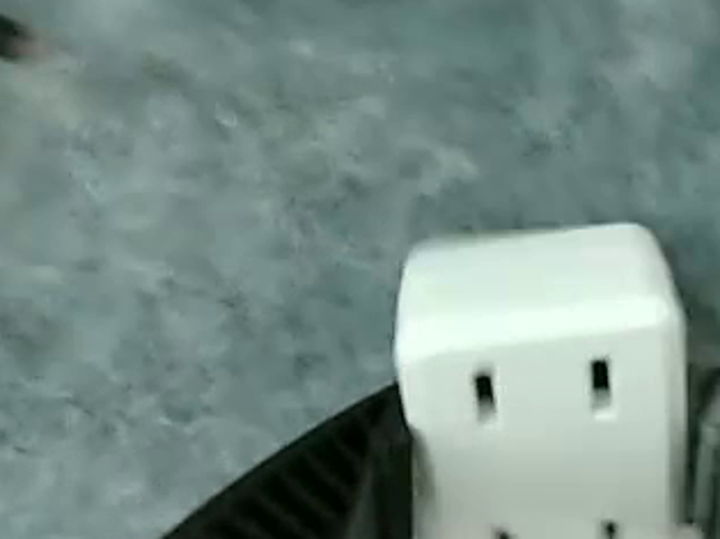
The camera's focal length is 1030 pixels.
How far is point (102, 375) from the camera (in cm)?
12.7
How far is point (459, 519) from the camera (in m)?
0.12
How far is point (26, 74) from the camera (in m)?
0.11
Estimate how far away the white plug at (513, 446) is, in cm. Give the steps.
True size ≈ 2.9 cm
Endpoints: (418, 455), (685, 431)
Apparent size = √((685 − 418)² + (455 − 431)²) = 268 px
Distance = focal length × true size / apparent size = 1030 × 2.9 / 268 = 11.1 cm
